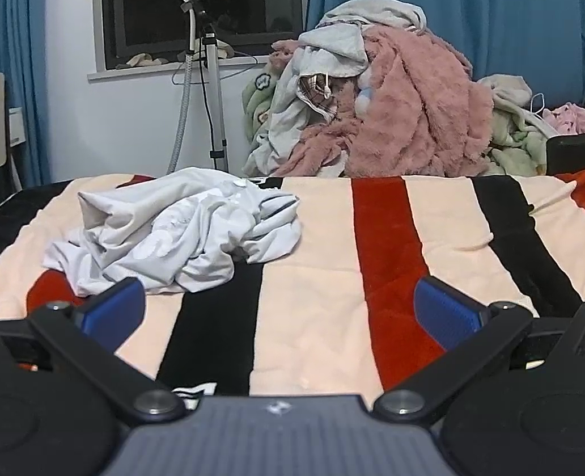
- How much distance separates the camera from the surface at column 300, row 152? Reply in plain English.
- The depth of the surface at column 300, row 152 is 131 centimeters.
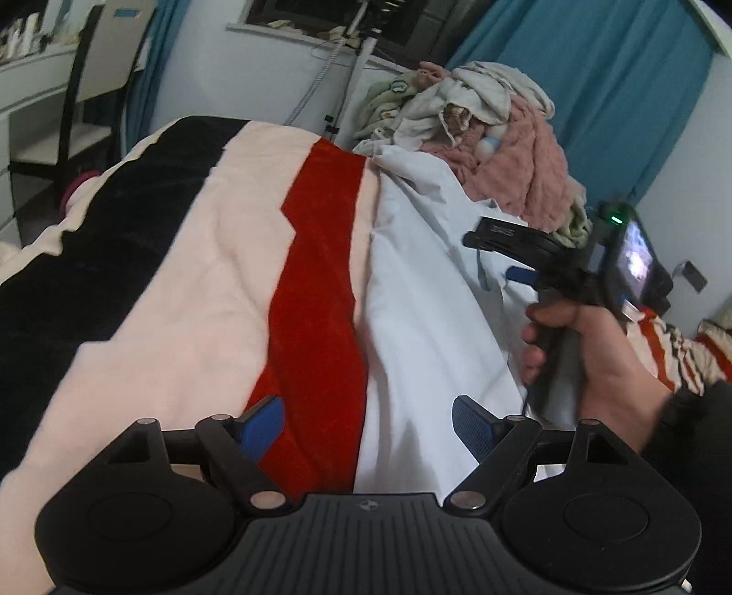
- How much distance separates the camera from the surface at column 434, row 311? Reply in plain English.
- The depth of the surface at column 434, row 311 is 32 centimeters.
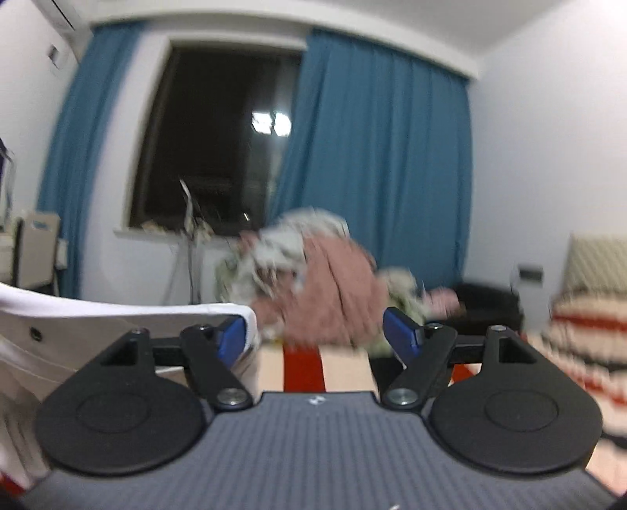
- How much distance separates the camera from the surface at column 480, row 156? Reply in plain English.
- The depth of the surface at column 480, row 156 is 190 centimeters.
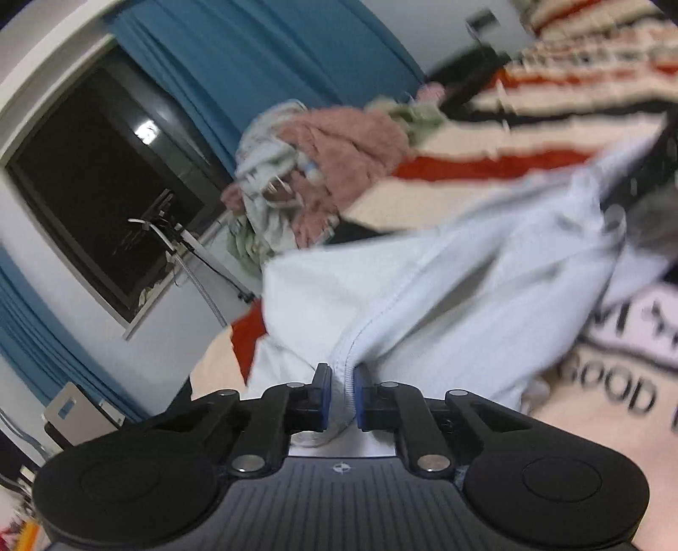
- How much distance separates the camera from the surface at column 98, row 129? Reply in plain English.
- The depth of the surface at column 98, row 129 is 124 centimeters.
